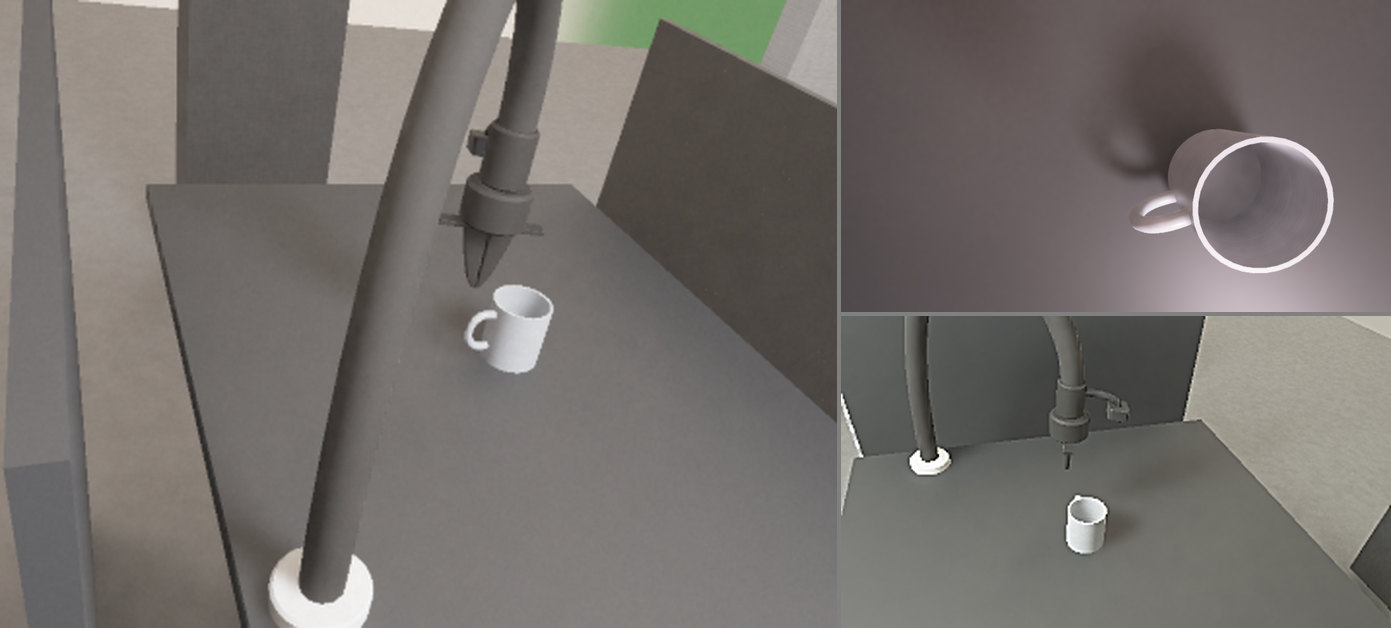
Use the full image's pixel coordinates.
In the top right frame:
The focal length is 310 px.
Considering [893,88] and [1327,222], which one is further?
[893,88]

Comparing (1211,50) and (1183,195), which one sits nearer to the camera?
(1183,195)

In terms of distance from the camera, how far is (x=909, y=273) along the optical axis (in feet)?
0.89

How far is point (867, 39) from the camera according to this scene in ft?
0.80

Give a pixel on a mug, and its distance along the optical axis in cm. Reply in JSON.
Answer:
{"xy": [1245, 199], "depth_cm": 25.7}

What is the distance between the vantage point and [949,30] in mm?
244

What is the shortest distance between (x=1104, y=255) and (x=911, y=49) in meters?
0.23

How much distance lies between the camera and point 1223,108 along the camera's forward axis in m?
0.25

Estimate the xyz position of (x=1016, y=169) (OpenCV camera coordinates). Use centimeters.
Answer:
(-8.2, 1.1, 25.8)

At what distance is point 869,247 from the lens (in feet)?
0.88

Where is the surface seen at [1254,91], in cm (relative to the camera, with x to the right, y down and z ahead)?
(11.0, -5.1, 25.0)

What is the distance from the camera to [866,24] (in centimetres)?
24.3

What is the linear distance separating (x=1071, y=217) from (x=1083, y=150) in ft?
0.19

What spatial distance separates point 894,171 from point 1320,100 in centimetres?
35.1

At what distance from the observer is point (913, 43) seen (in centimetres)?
24.5

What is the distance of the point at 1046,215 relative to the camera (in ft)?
0.86

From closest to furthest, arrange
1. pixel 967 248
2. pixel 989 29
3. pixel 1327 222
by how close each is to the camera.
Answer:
pixel 1327 222 → pixel 989 29 → pixel 967 248

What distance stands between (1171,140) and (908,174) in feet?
0.72
